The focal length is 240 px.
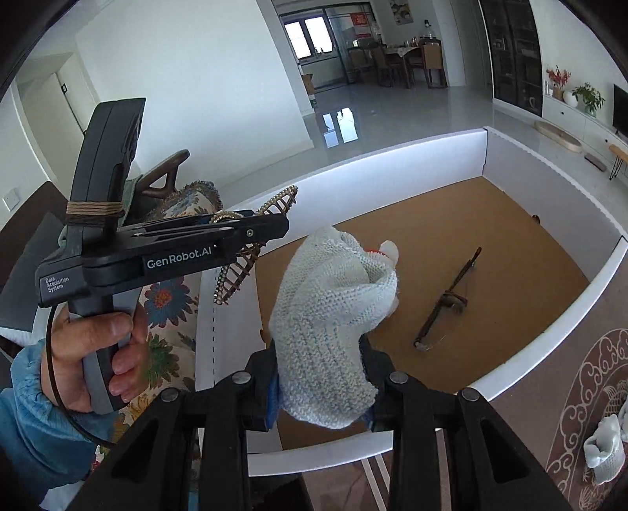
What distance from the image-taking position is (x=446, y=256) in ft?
1.02

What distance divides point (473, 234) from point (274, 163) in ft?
6.85

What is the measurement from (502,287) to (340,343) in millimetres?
289

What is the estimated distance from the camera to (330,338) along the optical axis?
0.09 meters

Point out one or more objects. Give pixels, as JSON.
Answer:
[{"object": "white knitted glove", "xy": [334, 299]}]

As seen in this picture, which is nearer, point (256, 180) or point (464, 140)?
point (464, 140)

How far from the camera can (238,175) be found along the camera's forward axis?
202.7cm

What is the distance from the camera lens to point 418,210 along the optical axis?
38.8 centimetres

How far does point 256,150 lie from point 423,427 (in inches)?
88.41

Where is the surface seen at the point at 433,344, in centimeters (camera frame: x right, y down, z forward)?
(13.4, 8.8, 24.3)

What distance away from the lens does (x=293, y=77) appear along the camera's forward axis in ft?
8.82

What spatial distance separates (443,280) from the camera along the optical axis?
0.29 metres

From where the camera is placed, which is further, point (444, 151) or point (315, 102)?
point (315, 102)

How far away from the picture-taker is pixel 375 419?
0.06 metres

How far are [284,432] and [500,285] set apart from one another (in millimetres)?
328

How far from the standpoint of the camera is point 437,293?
0.28 m

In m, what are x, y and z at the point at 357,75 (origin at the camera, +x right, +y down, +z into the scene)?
(0.881, -4.243, 3.975)

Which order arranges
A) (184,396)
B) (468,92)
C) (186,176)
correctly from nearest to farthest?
(184,396)
(186,176)
(468,92)
